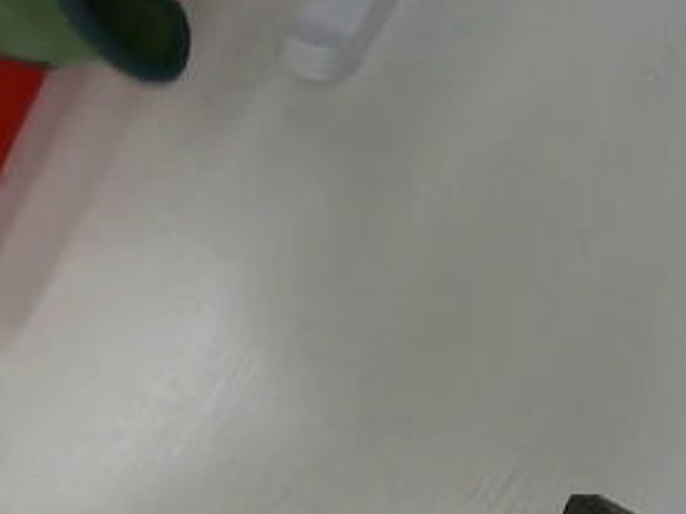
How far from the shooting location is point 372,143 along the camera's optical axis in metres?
0.423

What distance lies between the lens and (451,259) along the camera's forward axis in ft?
1.298

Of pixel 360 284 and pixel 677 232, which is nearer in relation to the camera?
pixel 677 232

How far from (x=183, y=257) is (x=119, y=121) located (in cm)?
8.1

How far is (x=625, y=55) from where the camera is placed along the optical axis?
1.327ft

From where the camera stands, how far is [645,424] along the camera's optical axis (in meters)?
0.352

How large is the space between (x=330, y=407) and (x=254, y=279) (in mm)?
68

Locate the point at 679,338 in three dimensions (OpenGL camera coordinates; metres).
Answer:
(0.124, -0.030, -0.360)

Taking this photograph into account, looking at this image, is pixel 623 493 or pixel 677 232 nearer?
pixel 623 493

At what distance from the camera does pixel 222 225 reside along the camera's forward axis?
0.431 meters

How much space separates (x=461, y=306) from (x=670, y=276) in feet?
0.259

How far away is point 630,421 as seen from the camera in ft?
1.161

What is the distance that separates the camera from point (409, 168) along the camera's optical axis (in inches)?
16.31

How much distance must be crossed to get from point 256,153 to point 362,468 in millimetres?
150

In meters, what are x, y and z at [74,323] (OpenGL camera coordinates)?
(-0.123, -0.031, -0.437)

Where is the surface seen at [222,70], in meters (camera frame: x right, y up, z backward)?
(-0.056, 0.085, -0.458)

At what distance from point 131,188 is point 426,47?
0.147 m

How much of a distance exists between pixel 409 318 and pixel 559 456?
8.1cm

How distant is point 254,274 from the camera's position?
0.419 metres

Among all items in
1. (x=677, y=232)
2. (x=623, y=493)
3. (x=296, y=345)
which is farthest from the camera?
(x=296, y=345)

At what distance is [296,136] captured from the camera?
43.5 centimetres

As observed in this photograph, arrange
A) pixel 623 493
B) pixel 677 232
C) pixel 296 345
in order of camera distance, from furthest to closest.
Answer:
pixel 296 345, pixel 677 232, pixel 623 493
